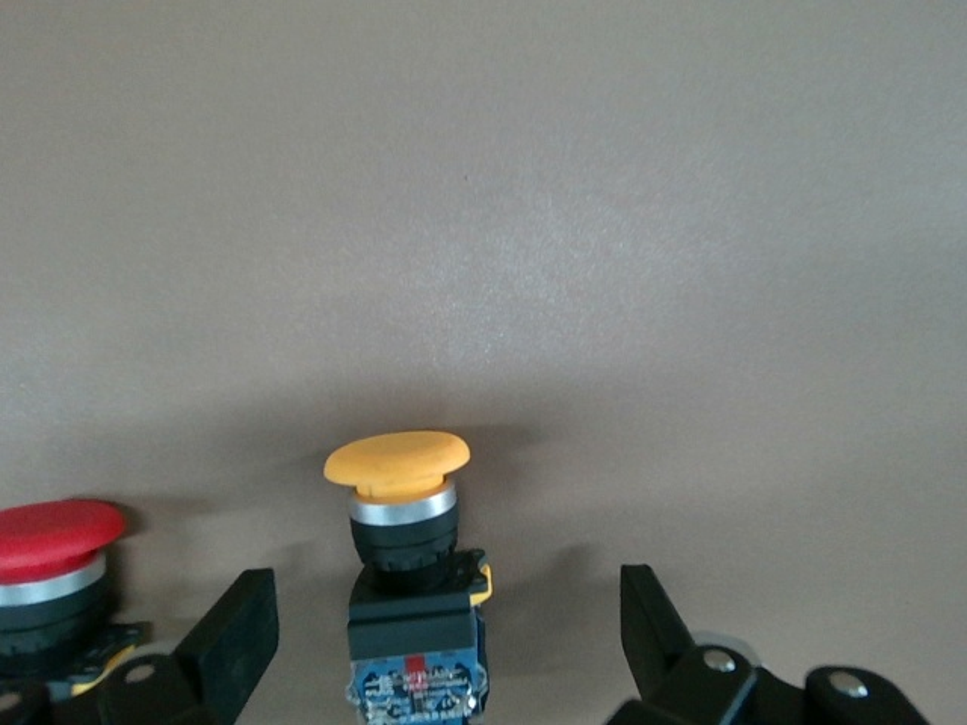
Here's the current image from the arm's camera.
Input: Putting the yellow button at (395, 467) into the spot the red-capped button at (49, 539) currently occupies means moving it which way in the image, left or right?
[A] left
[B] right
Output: A
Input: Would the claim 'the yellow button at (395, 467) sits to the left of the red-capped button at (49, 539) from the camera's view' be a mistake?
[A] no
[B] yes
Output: B
